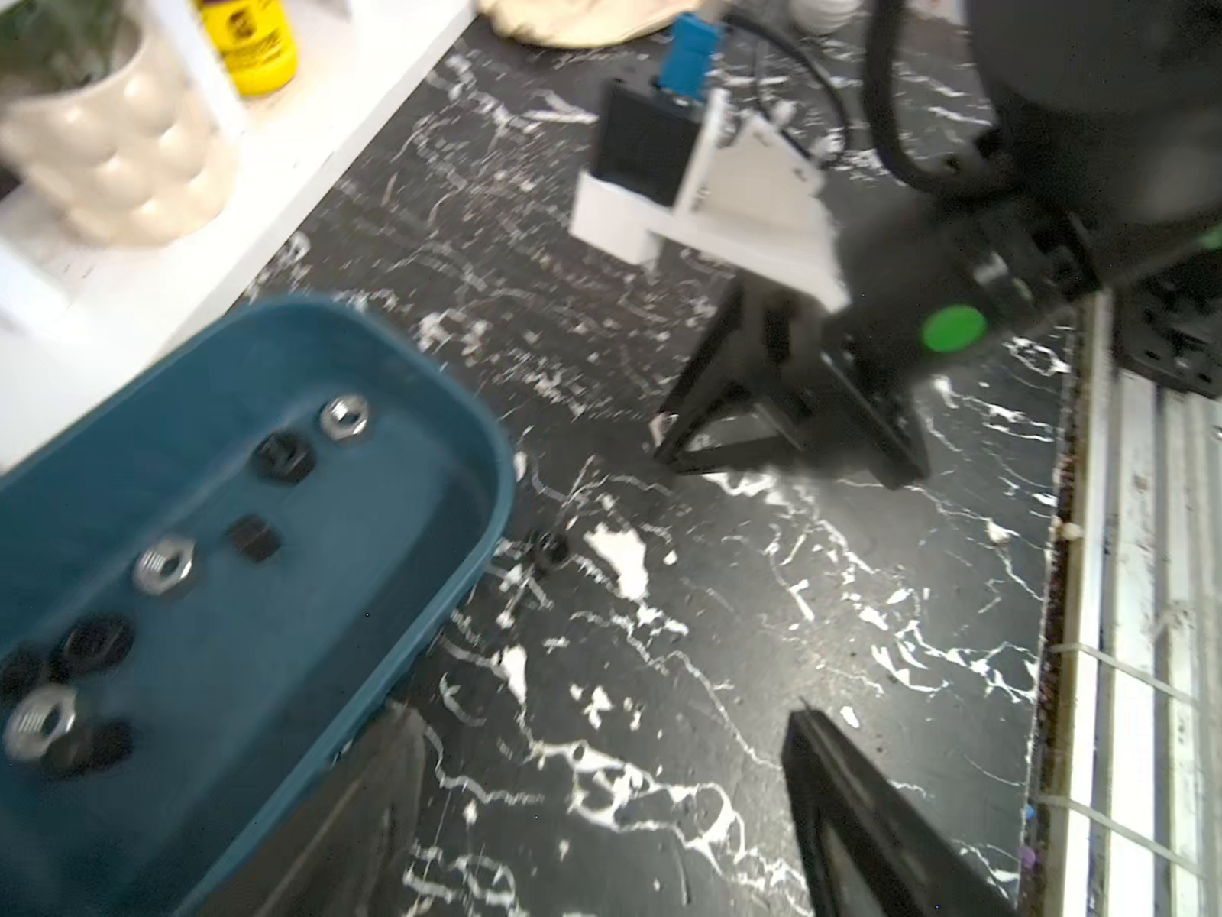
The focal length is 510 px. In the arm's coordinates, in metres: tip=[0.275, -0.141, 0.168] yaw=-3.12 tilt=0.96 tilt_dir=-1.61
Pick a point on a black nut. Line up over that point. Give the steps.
Black nut: at (96, 644)
Where the gripper would land: (576, 735)
Gap right in the image ≈ -0.212 m
Gap up in the image ≈ 0.033 m
Image right, in the arm's axes = (cos(yaw), sin(yaw)) = (cos(-3.12), sin(-3.12)) = (-1.000, -0.022)
Image up, in the arm's axes = (-sin(yaw), cos(yaw)) = (0.022, -1.000)
Move = gap right * image right + gap up * image up = -0.212 * (-1.000, -0.022) + 0.033 * (0.022, -1.000) = (0.213, -0.028) m
Target = tip + move = (0.275, -0.141) + (0.213, -0.028) = (0.488, -0.169) m
Length of the move = sqrt(0.213^2 + (-0.028)^2) = 0.215 m
Lined up already (within 0.02 m)? 0.215 >= 0.02, so no
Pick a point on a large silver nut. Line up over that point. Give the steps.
Large silver nut: at (345, 412)
Where the gripper would land: (576, 735)
Gap right in the image ≈ -0.131 m
Gap up in the image ≈ 0.147 m
Image right, in the arm's axes = (cos(yaw), sin(yaw)) = (cos(-3.12), sin(-3.12)) = (-1.000, -0.022)
Image up, in the arm's axes = (-sin(yaw), cos(yaw)) = (0.022, -1.000)
Move = gap right * image right + gap up * image up = -0.131 * (-1.000, -0.022) + 0.147 * (0.022, -1.000) = (0.134, -0.144) m
Target = tip + move = (0.275, -0.141) + (0.134, -0.144) = (0.409, -0.285) m
Length of the move = sqrt(0.134^2 + (-0.144)^2) = 0.197 m
Lined up already (within 0.02 m)? 0.197 >= 0.02, so no
